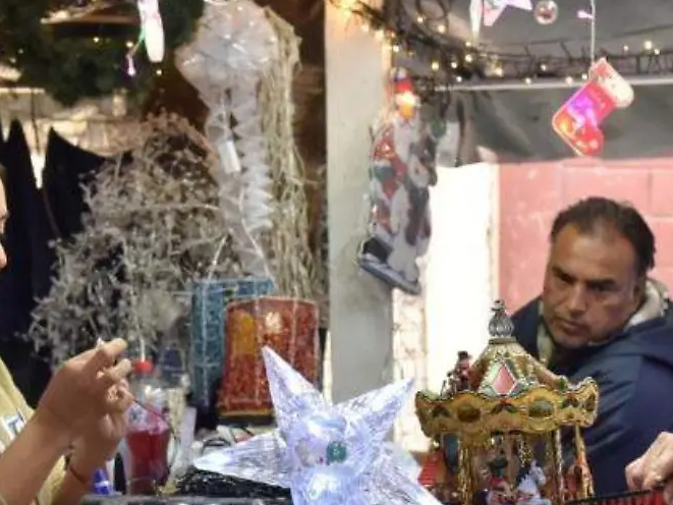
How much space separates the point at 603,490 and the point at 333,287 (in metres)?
2.13

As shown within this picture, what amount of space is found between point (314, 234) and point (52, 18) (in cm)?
121

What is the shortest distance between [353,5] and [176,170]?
2.80 feet

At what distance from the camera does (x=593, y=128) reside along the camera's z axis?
3.68m

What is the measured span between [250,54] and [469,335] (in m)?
1.47

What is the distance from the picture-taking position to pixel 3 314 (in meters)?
4.58

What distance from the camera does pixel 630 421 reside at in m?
2.87

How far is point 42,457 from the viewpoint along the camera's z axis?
80.3 inches

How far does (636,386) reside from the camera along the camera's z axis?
2.92 metres

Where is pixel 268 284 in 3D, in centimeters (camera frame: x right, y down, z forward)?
(-20, 10, 411)

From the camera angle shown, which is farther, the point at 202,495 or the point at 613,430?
the point at 613,430

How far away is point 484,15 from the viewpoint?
329 cm

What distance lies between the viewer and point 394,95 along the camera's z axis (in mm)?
4857

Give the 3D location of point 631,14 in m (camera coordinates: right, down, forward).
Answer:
(1.03, -0.83, 4.91)

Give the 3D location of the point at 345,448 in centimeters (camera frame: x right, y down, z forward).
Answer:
(1, 26, 180)

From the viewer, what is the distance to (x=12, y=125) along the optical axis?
15.6 feet

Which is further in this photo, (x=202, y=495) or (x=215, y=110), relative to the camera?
(x=215, y=110)

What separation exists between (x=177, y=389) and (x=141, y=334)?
55 centimetres

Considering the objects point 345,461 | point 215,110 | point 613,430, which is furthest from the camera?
point 215,110

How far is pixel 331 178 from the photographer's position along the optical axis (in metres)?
4.86

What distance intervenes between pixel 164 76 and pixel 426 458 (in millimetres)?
3034

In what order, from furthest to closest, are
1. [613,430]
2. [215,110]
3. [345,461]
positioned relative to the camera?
[215,110], [613,430], [345,461]
